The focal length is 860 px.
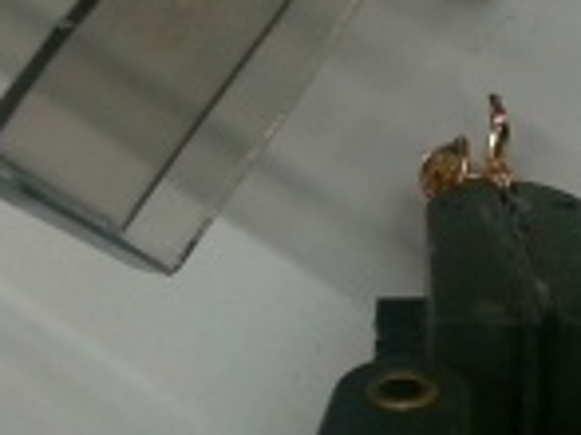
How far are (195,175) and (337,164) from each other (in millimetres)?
44

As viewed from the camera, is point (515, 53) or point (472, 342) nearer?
point (472, 342)

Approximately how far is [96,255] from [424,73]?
0.172 ft

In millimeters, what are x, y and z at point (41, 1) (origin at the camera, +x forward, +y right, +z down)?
(133, -36, -32)

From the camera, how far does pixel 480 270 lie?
0.079 metres

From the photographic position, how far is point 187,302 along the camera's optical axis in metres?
0.118

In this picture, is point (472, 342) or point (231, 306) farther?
point (231, 306)

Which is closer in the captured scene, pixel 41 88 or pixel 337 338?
pixel 41 88

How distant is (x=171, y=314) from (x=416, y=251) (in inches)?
1.32

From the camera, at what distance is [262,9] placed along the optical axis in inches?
3.07

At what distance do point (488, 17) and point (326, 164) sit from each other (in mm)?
33

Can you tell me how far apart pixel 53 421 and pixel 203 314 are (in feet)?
0.075

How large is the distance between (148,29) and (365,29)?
0.067m

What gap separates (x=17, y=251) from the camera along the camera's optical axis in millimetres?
123

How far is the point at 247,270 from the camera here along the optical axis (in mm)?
118

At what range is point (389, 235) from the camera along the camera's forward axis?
0.117 m

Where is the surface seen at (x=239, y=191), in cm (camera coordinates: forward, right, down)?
(12.2, -0.7, -0.4)

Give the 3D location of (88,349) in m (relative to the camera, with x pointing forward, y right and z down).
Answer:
(0.118, -0.026, 0.017)

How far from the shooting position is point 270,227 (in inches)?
4.71

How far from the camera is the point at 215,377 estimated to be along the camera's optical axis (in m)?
0.115

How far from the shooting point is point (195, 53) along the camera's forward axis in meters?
0.072
